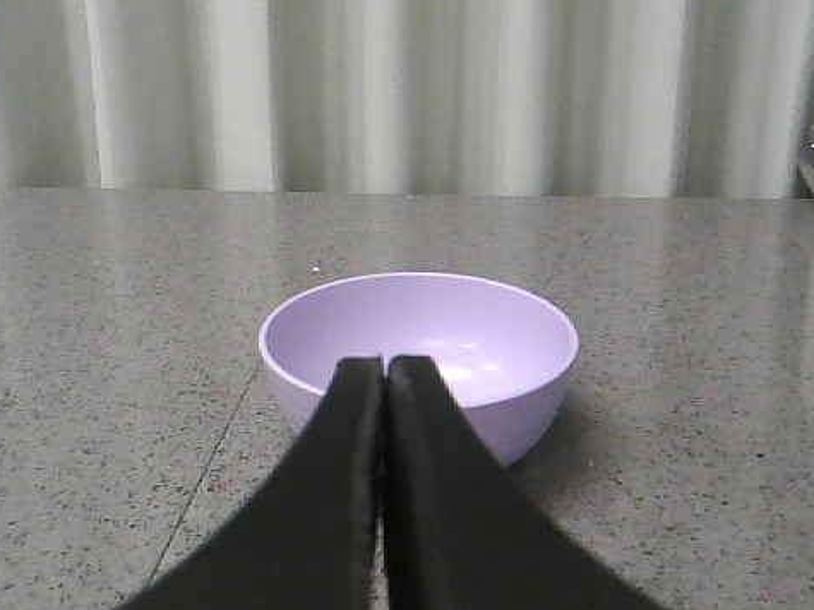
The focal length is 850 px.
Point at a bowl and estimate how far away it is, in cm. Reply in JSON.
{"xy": [501, 345], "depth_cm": 39.6}
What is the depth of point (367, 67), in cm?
76.1
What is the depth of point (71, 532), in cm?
32.3
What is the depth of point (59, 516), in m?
0.33
